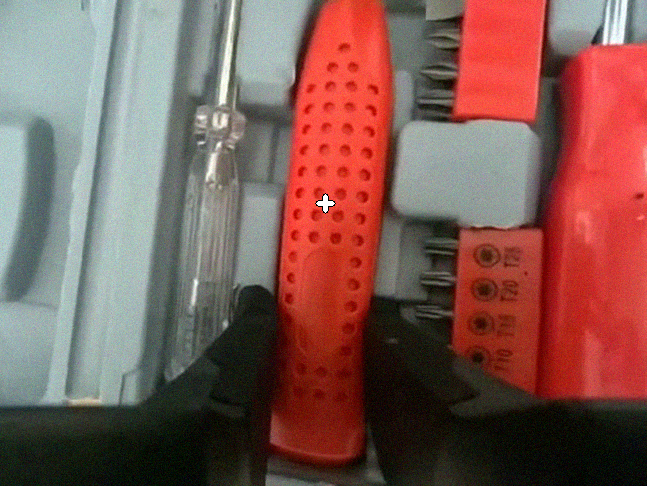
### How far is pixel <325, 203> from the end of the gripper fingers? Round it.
3 cm away.

